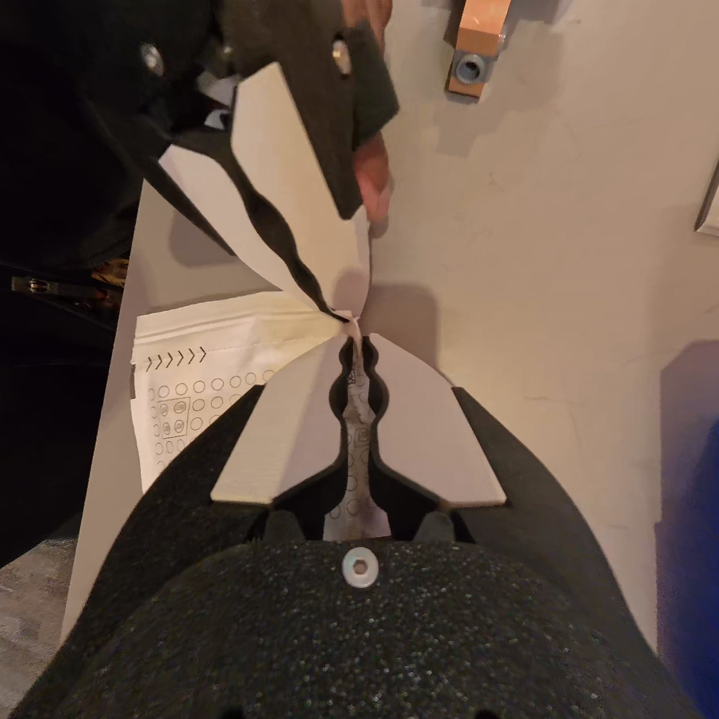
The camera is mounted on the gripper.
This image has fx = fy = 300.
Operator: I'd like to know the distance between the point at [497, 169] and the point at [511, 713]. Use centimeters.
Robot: 18.3
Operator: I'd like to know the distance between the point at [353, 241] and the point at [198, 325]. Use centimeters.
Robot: 11.3
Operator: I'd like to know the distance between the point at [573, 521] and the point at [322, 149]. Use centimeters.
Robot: 10.7
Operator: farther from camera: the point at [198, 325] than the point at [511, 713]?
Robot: Yes
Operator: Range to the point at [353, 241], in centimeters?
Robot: 10.4
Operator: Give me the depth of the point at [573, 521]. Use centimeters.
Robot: 6.1
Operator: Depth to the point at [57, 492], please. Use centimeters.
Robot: 21.0
